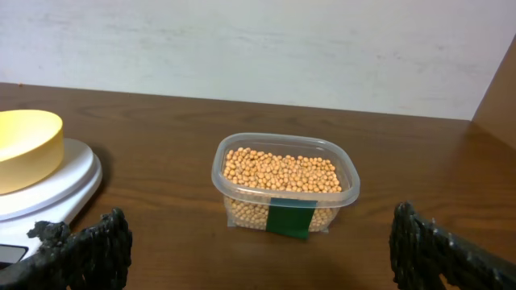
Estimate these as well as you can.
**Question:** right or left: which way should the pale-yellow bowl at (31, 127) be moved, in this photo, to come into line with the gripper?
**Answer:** Right

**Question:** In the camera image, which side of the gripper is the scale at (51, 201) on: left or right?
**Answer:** Left

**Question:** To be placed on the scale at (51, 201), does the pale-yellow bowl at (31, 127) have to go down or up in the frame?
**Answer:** Down

